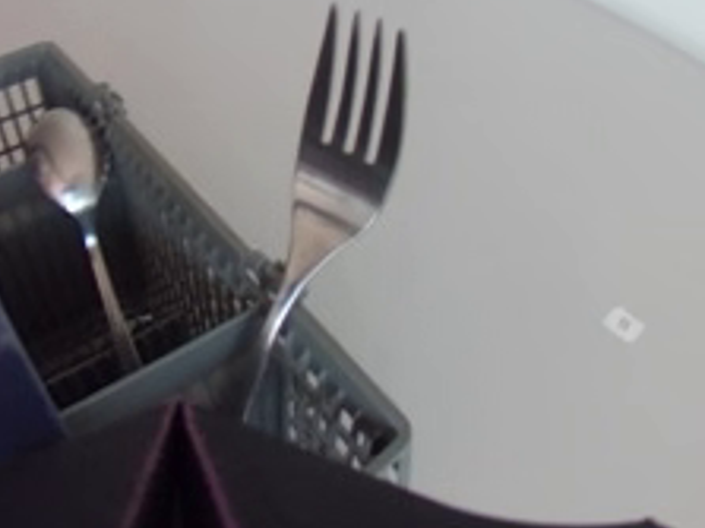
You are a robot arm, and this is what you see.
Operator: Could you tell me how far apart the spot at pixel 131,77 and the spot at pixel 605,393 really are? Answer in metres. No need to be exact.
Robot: They're about 0.35 m apart.
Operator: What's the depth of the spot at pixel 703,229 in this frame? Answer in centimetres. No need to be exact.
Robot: About 38 cm from the camera.
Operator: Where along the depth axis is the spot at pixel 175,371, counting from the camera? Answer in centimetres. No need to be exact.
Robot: The depth is 18 cm.
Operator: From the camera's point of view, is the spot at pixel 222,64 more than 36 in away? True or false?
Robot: false
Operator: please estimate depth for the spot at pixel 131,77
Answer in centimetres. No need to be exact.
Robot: Approximately 45 cm.
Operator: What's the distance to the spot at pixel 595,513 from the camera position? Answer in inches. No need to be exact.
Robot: The depth is 11 in.
